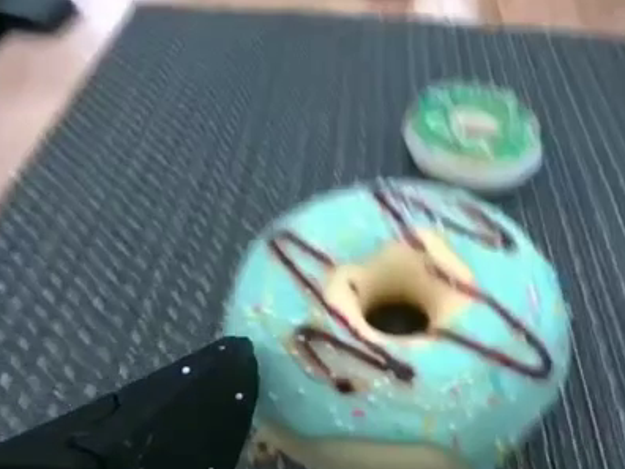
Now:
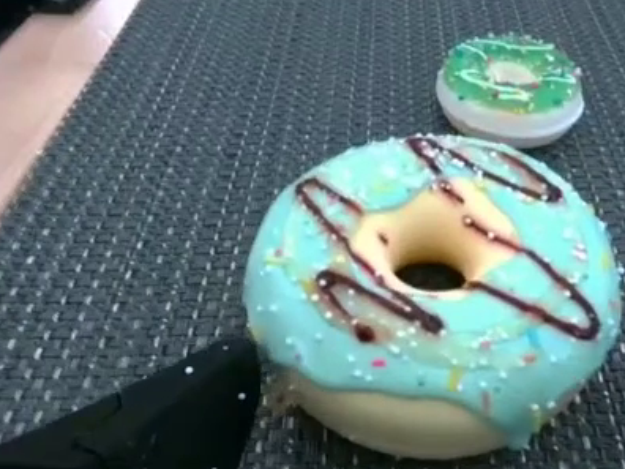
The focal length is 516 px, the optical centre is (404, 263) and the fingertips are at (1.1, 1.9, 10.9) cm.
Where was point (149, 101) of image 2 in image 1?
[124, 128]
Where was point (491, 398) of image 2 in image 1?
[460, 438]
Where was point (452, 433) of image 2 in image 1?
out of view
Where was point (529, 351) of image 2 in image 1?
[492, 393]
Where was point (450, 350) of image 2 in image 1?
[422, 397]
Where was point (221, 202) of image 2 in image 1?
[193, 235]
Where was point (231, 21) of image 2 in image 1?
[210, 49]
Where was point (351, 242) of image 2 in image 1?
[324, 295]
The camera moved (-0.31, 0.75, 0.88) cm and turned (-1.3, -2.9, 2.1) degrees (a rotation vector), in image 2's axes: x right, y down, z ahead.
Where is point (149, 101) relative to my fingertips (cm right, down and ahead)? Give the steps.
Match in image 1: (124, 128)
Lens distortion: small
Corrected for the turn = (124, 128) rotated by (1.3, 2.9, -2.1) degrees = (151, 129)
Parallax in y = 129 - 101 = 28 px
Pixels from centre = 129 - 263 = -134 px
Depth = (focal length * move down - pixels from centre * move ahead) / parallax = (516 * 0.75 - (-134) * 0.88) / 28 = (387 - (-117.92)) / 28 = 504.92 / 28 = 18.0 cm
Right of the camera = (x - centre x) * depth / focal length = (149 - 404) * 18.0 / 516 = -8.9 cm
Down from the camera = (y - centre y) * depth / focal length = (101 - 263) * 18.0 / 516 = -5.7 cm
Offset = (right, down, depth) - fingertips = (-8.9, -5.7, 18.0) - (1.1, 1.9, 10.9) = (-10.0, -7.6, 7.1) cm
Between the fingers? no
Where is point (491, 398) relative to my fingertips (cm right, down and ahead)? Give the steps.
Match in image 1: (460, 438)
Lens distortion: small
Corrected for the turn = (460, 438) rotated by (1.3, 2.9, -2.1) degrees = (492, 424)
Parallax in y = 424 - 398 = 26 px
Pixels from centre = 424 - 263 = 161 px
Depth = (focal length * move down - pixels from centre * move ahead) / parallax = (516 * 0.75 - 161 * 0.88) / 26 = (387 - 141.68) / 26 = 245.32 / 26 = 9.4 cm
Right of the camera = (x - centre x) * depth / focal length = (491 - 404) * 9.4 / 516 = 1.6 cm
Down from the camera = (y - centre y) * depth / focal length = (398 - 263) * 9.4 / 516 = 2.5 cm
Offset = (right, down, depth) - fingertips = (1.6, 2.5, 9.4) - (1.1, 1.9, 10.9) = (0.5, 0.6, -1.5) cm
Between the fingers? yes
